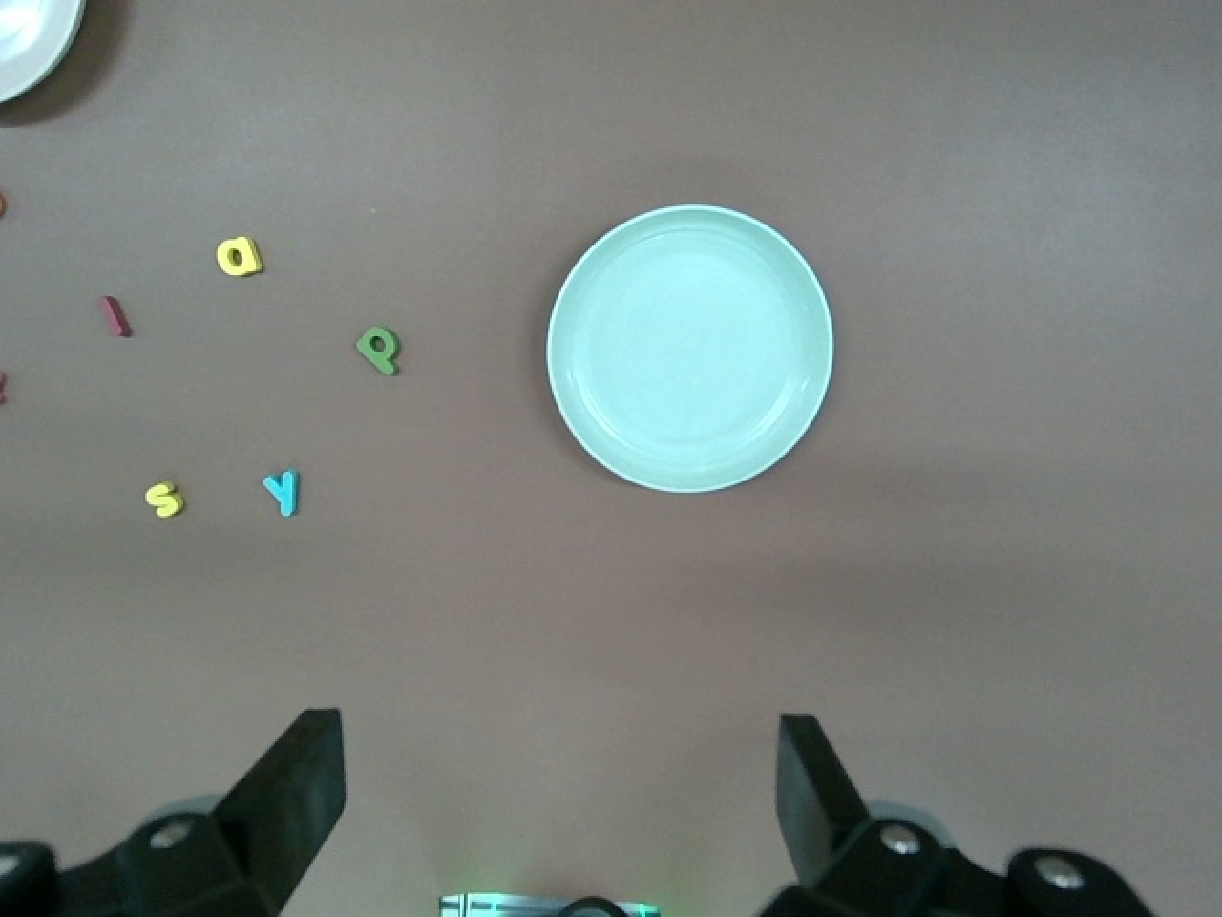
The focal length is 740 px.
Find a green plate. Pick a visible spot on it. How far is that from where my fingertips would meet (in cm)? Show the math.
Where the fingertips would meet: at (567, 730), depth ~ 16.4 cm
Green plate: at (690, 348), depth ~ 53.1 cm
Ahead = object depth - fingertip depth = 53.1 - 16.4 = 36.7 cm
Right of the fingertips ~ 6.4 cm
Down from the fingertips ~ -14.1 cm
Total distance = sqrt(ahead**2 + right**2 + down**2) = sqrt(36.7**2 + 6.4**2 + (-14.1)**2) = 39.8 cm
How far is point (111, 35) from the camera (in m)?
0.48
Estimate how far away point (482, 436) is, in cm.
55.1
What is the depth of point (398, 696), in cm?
60.4
